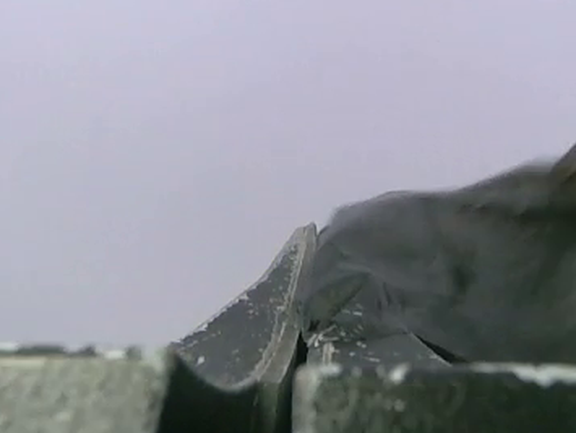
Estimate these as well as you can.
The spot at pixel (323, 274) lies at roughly 115 millimetres from the camera.
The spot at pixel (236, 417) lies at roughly 47 millimetres from the camera.
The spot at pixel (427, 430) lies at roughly 32 millimetres from the camera.
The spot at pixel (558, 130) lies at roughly 487 millimetres from the camera.
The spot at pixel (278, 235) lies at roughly 487 millimetres from the camera.
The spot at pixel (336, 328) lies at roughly 89 millimetres from the camera.
